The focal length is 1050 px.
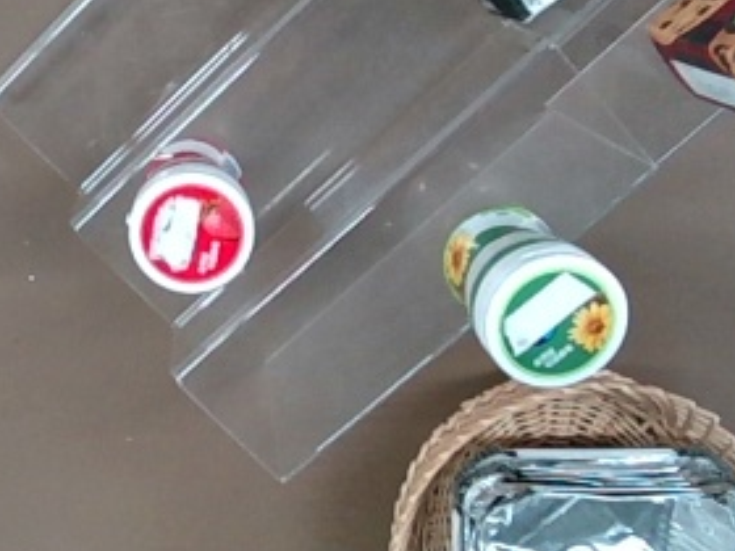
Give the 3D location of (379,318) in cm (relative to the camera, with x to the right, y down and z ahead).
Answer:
(0.5, 2.2, 53.5)

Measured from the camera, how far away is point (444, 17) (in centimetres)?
58.8

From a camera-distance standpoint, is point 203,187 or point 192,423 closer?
point 203,187

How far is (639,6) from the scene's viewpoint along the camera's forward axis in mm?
518

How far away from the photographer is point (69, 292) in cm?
60.2

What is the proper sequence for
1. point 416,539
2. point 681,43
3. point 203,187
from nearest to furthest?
point 203,187
point 681,43
point 416,539

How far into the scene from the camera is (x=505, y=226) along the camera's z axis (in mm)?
451

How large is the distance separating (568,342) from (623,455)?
249 millimetres

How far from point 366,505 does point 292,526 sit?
0.049 meters

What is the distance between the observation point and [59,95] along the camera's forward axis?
563 mm

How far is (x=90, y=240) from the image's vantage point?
0.588m

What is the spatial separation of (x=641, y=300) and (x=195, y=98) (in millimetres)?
291

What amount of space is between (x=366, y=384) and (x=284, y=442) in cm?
5.0

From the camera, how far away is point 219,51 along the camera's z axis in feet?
1.867

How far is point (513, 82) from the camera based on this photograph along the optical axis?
550mm

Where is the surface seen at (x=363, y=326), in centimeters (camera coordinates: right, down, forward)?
(-0.3, 2.6, 53.7)

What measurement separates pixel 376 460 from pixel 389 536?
0.155 ft

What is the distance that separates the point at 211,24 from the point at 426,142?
0.452 feet

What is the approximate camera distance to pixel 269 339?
581 millimetres

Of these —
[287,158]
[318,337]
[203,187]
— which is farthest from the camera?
[287,158]

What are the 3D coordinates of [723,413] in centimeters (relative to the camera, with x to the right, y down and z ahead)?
(21.4, 8.4, 68.9)

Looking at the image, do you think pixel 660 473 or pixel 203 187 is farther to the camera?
pixel 660 473

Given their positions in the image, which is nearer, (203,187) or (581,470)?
(203,187)
